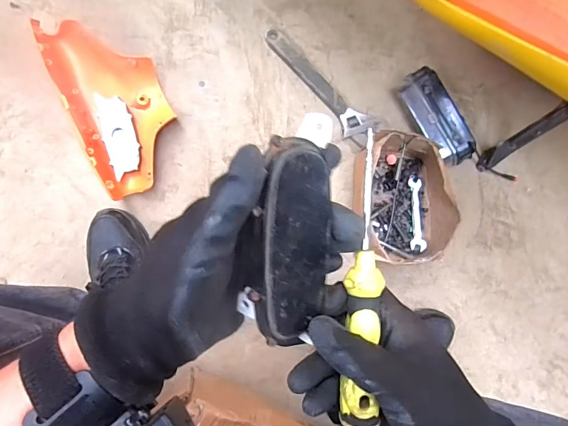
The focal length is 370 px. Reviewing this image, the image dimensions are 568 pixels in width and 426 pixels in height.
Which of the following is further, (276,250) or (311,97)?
(311,97)

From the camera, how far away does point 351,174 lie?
2.279 ft

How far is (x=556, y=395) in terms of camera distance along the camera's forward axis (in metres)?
0.707

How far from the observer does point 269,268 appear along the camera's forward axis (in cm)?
21.7

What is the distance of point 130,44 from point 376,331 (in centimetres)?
65.6

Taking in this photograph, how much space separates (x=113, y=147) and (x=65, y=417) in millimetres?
538

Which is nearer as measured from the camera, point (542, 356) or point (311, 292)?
point (311, 292)

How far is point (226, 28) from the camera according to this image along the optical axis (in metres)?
0.694

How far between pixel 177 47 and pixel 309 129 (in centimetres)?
56.0

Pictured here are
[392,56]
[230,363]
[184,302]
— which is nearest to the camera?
[184,302]

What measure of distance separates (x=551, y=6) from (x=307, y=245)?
1.669 feet

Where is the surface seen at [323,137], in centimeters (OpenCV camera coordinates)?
(2.4, -4.6, 22.6)

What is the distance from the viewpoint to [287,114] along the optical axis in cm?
69.6

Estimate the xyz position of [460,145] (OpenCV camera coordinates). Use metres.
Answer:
(0.316, -0.121, 0.665)

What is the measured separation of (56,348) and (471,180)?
73.3 cm

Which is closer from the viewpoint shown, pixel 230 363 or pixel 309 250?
pixel 309 250

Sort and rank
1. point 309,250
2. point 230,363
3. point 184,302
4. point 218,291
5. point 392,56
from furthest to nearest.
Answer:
point 392,56 → point 230,363 → point 309,250 → point 218,291 → point 184,302

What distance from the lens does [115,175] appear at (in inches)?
24.73

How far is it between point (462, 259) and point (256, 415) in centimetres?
47.4

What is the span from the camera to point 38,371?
0.185 meters

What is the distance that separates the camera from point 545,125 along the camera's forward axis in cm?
65.7

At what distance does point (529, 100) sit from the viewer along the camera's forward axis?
0.746 meters

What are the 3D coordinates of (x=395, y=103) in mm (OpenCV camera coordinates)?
(216, -211, 718)
